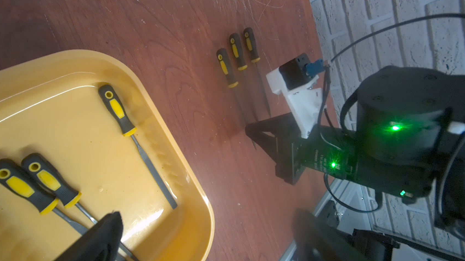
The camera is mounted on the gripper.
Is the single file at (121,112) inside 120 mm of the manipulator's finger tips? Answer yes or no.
No
